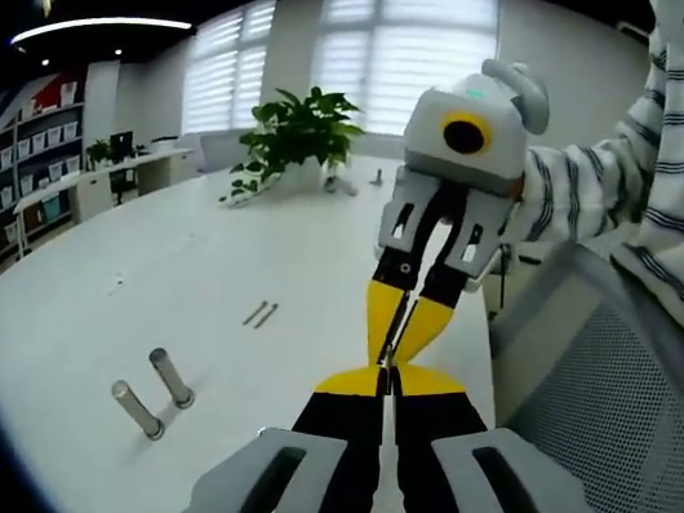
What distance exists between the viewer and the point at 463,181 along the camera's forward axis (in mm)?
156

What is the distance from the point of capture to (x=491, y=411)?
0.214 meters

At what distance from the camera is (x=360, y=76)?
2189mm

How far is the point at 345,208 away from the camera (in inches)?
30.59

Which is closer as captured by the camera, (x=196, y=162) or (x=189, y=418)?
(x=189, y=418)

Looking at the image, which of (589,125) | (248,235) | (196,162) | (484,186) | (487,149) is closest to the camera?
(487,149)

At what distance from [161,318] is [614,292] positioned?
0.541 m

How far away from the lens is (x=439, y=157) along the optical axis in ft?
0.476

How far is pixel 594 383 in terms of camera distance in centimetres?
14.8

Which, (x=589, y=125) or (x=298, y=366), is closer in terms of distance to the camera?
(x=298, y=366)

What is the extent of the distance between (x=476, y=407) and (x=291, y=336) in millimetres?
224

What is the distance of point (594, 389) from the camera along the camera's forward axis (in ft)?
0.473

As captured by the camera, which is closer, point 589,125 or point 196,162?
point 589,125

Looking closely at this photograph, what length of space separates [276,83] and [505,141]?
316.0 centimetres

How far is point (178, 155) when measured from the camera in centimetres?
258.7

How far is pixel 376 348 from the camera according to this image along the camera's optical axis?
14.2cm

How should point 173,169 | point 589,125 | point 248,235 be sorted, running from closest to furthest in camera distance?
point 248,235
point 589,125
point 173,169

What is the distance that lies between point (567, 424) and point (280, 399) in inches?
10.85

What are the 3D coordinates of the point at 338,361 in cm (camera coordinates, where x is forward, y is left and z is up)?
(28.8, 0.6, -11.5)

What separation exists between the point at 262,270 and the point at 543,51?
2644 mm

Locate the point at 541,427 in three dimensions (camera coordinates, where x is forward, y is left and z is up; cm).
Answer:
(18.0, -18.9, -17.6)

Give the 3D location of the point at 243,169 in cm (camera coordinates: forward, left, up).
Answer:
(83.4, 33.3, 27.8)

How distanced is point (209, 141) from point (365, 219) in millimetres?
1058
